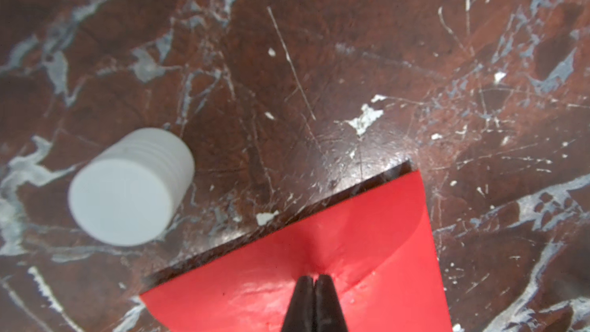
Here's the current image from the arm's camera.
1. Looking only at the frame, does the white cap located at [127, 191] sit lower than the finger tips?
no
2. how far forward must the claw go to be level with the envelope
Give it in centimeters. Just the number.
1.5
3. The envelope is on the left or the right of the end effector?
right
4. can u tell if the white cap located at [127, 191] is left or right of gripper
left
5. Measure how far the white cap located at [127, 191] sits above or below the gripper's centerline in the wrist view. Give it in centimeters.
up: 4.7
